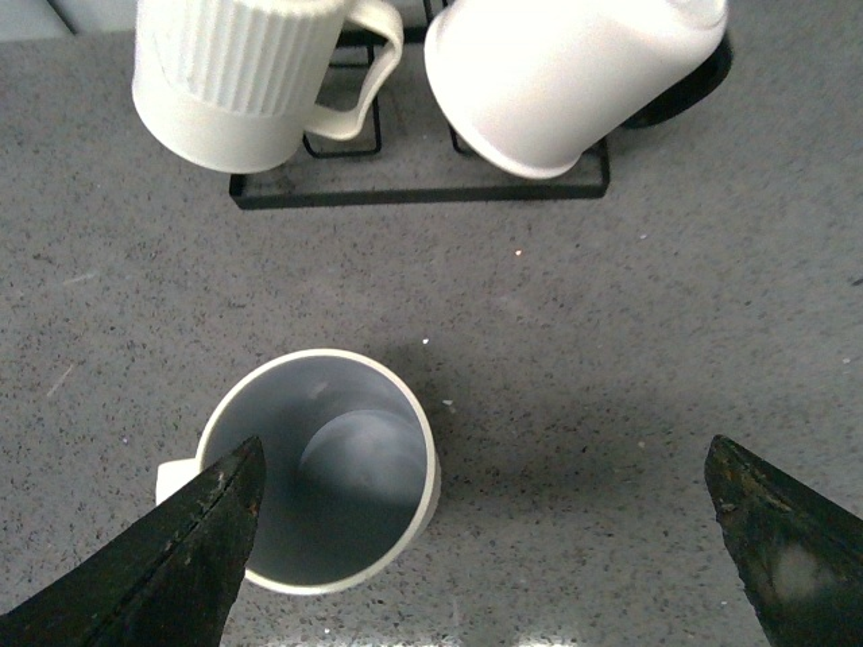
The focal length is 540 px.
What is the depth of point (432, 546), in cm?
25.7
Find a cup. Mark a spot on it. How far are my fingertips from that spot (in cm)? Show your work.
Where the fingertips would meet: pixel (474, 450), depth ≈ 10.0 cm
Cup: pixel (229, 70), depth ≈ 20.8 cm
Ahead = object depth - fingertip depth = 20.8 - 10.0 = 10.8 cm
Right of the fingertips ≈ -8.7 cm
Down from the fingertips ≈ -12.4 cm
Total distance = sqrt(ahead^2 + right^2 + down^2) = sqrt(10.8^2 + (-8.7)^2 + (-12.4)^2) = 18.6 cm
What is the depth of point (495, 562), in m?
0.252
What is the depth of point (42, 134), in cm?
36.6
